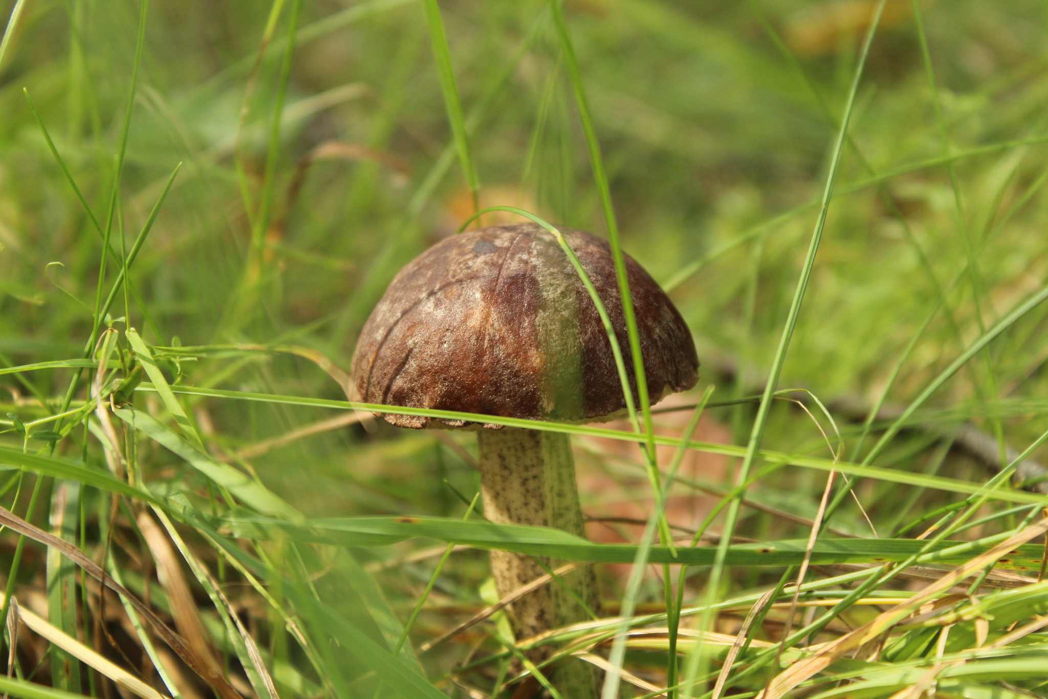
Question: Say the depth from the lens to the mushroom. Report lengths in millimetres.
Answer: 192 millimetres

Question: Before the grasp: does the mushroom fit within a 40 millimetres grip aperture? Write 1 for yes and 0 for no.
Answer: 0

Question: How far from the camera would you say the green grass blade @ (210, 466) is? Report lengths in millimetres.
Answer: 184 millimetres

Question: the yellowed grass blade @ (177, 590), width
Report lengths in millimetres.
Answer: 5 millimetres

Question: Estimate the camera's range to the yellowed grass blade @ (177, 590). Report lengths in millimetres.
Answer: 186 millimetres

